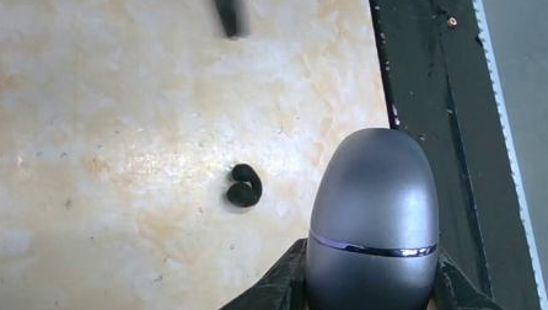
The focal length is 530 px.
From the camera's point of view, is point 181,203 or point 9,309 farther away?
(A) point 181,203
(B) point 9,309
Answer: (A)
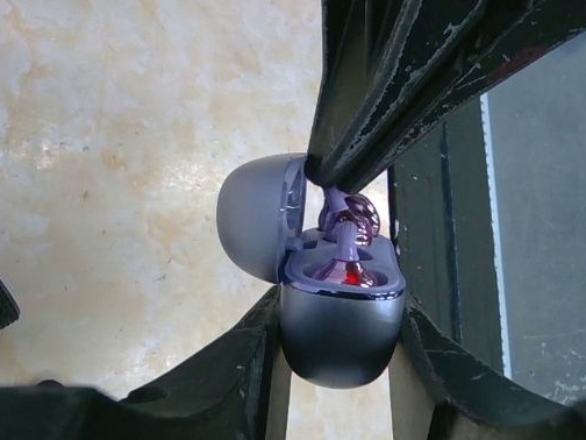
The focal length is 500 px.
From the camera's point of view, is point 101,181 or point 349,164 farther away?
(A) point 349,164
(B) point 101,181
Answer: (B)
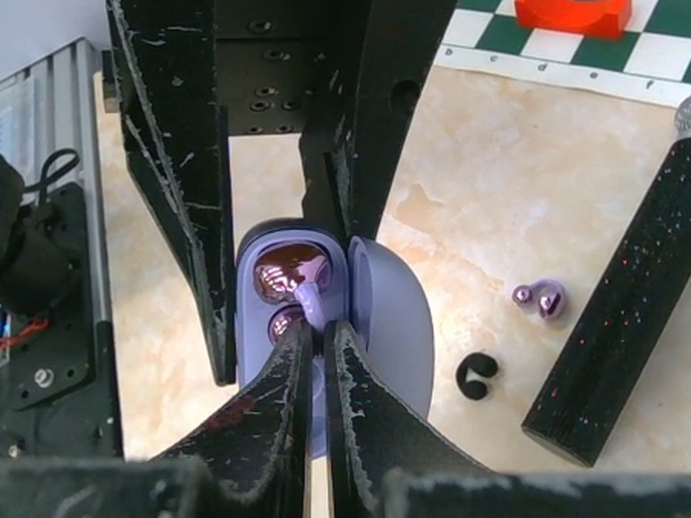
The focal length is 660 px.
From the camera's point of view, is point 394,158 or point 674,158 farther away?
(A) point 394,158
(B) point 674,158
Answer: (B)
